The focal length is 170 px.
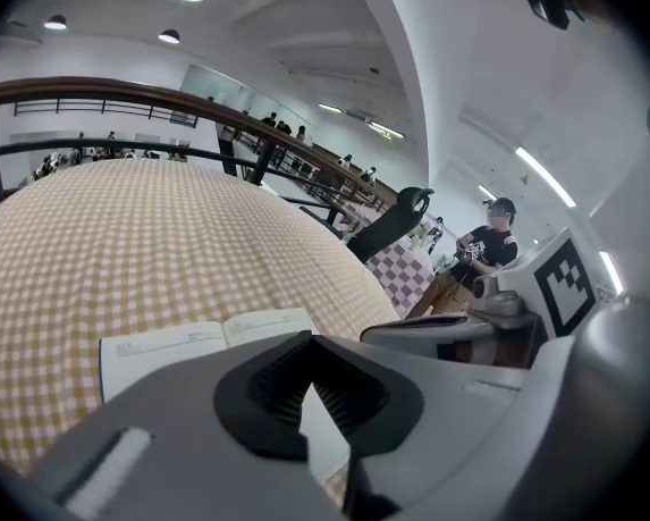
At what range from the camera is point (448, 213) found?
535.7 cm

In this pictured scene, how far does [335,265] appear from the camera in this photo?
19.15 inches

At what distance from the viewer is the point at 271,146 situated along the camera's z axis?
2.753ft

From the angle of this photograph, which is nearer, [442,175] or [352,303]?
[352,303]

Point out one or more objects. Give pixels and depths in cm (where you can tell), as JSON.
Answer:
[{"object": "dark railing", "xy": [118, 90]}, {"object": "notebook", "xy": [169, 346], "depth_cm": 13.7}, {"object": "person", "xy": [490, 241]}]

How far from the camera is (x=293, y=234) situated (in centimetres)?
48.6

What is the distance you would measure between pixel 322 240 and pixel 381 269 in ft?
3.504

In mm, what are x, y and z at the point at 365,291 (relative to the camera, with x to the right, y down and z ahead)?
(115, 86, 476)

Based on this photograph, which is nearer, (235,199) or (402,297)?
(235,199)

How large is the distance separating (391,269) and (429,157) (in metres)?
3.186

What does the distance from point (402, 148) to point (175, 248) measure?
287.09 inches

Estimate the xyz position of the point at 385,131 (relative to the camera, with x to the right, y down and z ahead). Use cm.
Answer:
(224.3, -457.6, 505.9)

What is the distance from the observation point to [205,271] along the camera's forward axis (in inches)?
9.24

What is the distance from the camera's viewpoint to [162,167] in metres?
0.349

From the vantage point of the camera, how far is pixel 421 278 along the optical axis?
130.7 cm

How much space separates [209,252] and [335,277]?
29.5 centimetres

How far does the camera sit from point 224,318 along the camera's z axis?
0.204 meters

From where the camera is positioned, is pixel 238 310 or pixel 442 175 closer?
pixel 238 310
